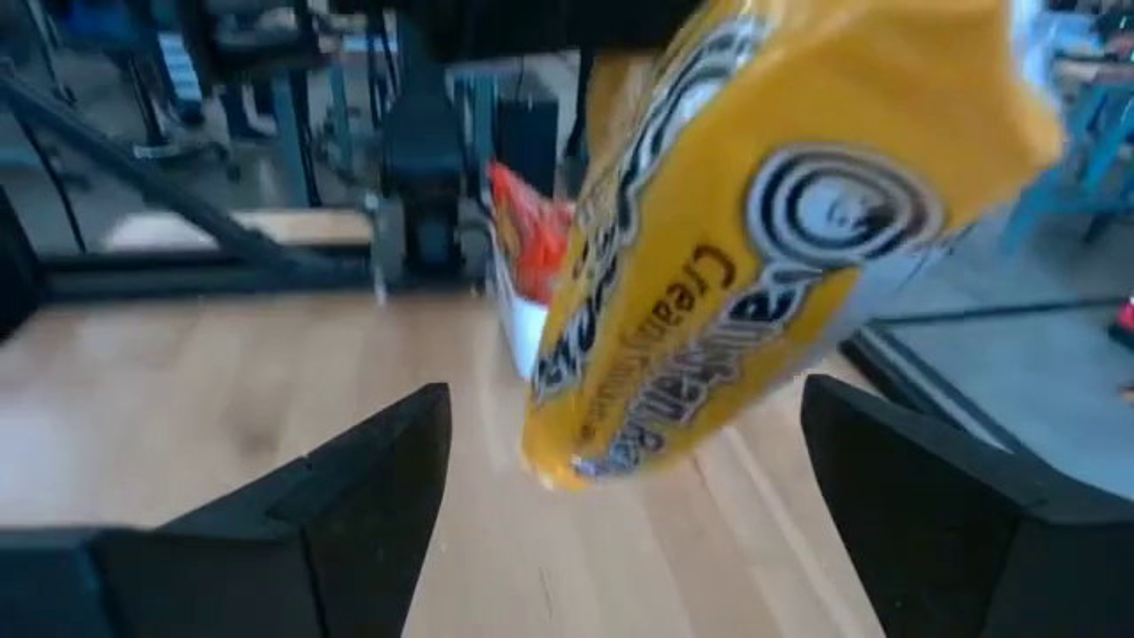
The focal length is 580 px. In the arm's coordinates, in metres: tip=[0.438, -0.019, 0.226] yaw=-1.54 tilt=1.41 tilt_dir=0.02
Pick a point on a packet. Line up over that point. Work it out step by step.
Packet: at (778, 231)
Going straight down, the gripper lands at: (623, 418)
Error right in the image ≈ 0.012 m
Error up in the image ≈ -0.020 m (measured parallel to the ground, though from here the point appears above the landing spot)
Image right, in the arm's axes = (cos(yaw), sin(yaw)) = (cos(-1.54), sin(-1.54)) = (0.031, -1.000)
Image up, in the arm's axes = (-sin(yaw), cos(yaw)) = (1.000, 0.031)
Move = error right × image right + error up × image up = 0.012 × (0.031, -1.000) + (-0.020) × (1.000, 0.031) = (-0.020, -0.013) m
New position = tip + move = (0.438, -0.019) + (-0.020, -0.013) = (0.418, -0.032) m
Distance to move = √((-0.020)² + (-0.013)²) = 0.024 m
Already lined up (within 0.02 m)? 0.024 ≥ 0.02, so no
